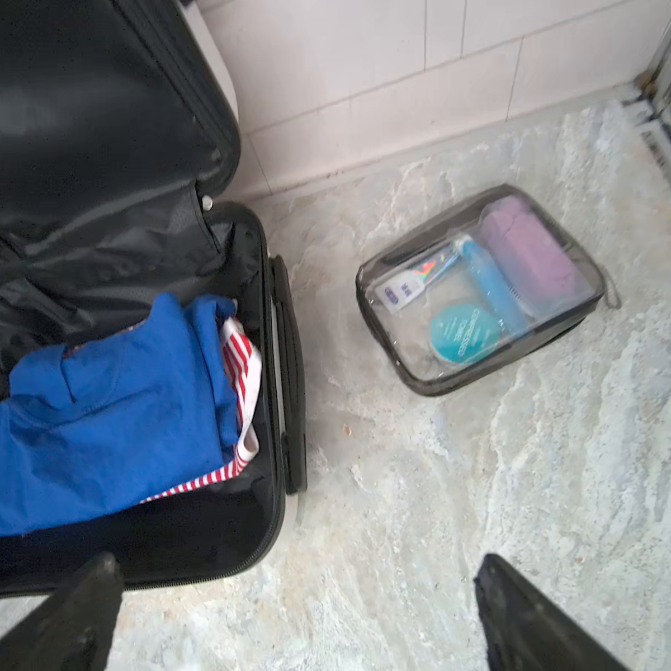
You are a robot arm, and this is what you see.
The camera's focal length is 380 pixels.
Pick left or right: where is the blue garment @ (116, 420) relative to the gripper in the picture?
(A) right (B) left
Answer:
(B) left
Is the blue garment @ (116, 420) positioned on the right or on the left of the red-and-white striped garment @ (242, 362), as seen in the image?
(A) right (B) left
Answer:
(B) left
